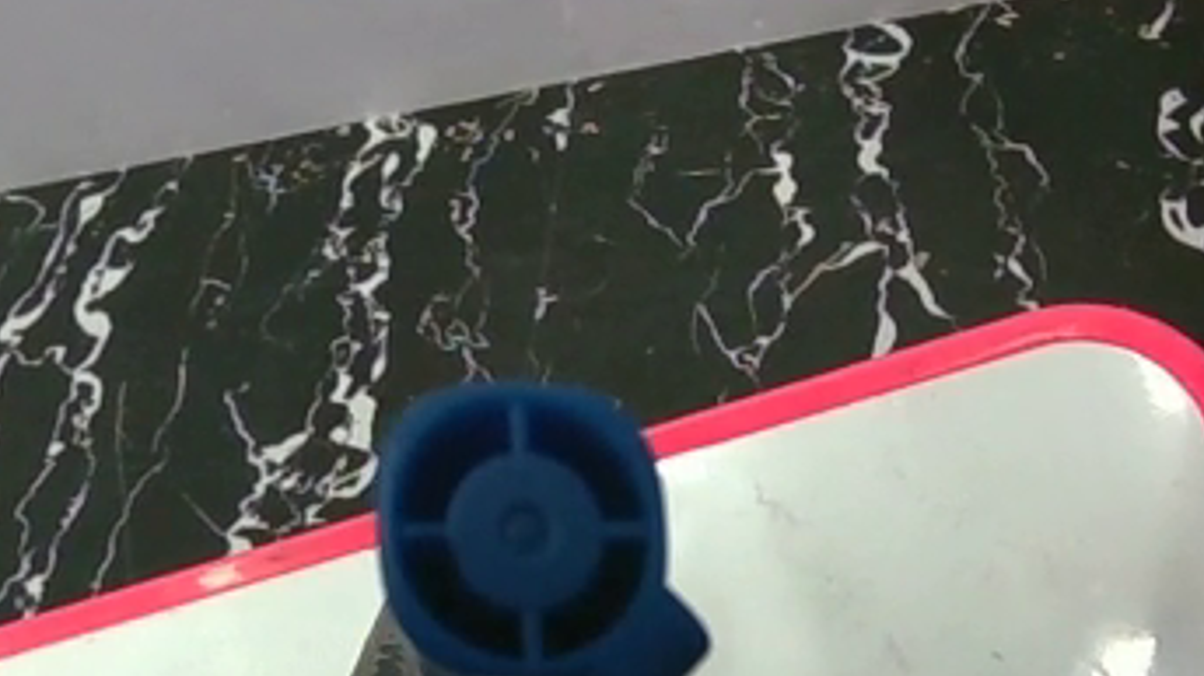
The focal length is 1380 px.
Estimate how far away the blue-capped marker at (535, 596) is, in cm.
6.1
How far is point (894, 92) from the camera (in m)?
0.533
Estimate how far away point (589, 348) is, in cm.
50.5
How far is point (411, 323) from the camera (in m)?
0.544
